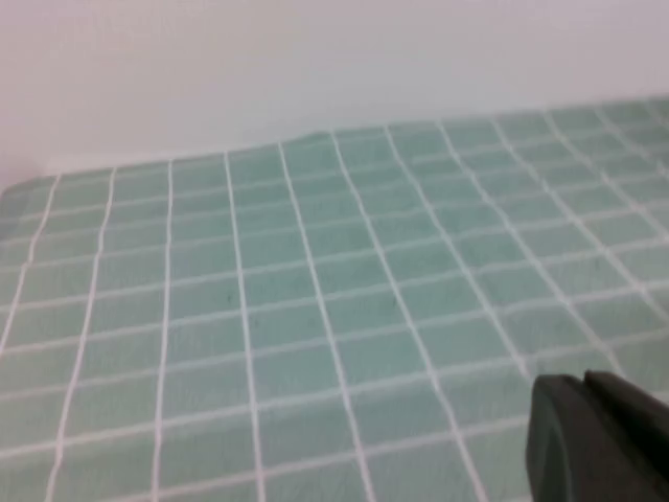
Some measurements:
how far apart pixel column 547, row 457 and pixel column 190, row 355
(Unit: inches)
10.3 inches

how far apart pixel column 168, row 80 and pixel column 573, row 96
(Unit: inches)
13.7 inches

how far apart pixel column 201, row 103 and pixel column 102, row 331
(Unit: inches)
8.6 inches

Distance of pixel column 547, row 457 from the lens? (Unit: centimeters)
10.5 centimeters

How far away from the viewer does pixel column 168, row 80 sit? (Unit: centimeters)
48.8 centimeters

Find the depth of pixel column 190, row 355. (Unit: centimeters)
34.1 centimeters

